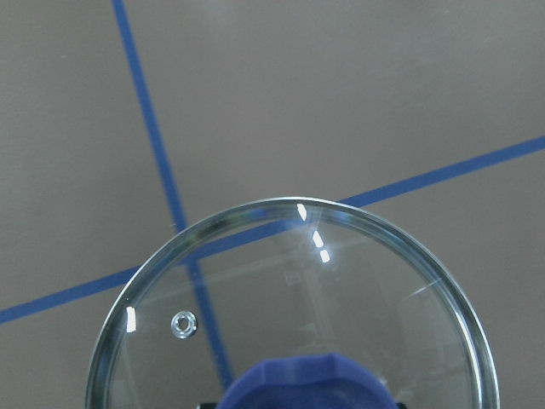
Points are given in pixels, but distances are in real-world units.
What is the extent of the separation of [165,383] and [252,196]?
5.80 inches

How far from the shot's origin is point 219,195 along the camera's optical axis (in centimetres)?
31.4

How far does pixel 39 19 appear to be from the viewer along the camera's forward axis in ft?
1.168

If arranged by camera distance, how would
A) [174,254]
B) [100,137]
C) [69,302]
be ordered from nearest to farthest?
[174,254] → [69,302] → [100,137]

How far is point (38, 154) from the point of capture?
33.2 centimetres

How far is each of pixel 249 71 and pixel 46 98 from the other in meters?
0.178

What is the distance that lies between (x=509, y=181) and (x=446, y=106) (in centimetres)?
7.5

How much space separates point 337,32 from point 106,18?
20.5 centimetres

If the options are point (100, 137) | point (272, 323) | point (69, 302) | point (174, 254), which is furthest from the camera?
point (100, 137)

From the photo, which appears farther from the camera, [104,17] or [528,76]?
[104,17]

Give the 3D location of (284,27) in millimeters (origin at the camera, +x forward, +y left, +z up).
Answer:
(336, -10, 152)

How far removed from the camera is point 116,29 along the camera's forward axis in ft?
1.143

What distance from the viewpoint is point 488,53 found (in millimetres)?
320

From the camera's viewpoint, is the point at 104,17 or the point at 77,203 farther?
the point at 104,17

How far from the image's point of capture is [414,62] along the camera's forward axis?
32.3 cm

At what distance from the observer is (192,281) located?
29.4 centimetres

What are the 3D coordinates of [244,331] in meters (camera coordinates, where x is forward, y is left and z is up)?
(0.290, 0.020, -0.092)

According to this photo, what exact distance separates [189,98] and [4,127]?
0.163m

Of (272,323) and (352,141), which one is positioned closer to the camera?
(272,323)

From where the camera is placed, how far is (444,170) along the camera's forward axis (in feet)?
1.004

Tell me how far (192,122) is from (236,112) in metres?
0.038

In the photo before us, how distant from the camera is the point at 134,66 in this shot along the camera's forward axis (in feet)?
1.115

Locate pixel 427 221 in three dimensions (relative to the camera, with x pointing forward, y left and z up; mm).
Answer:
(300, -117, -11)
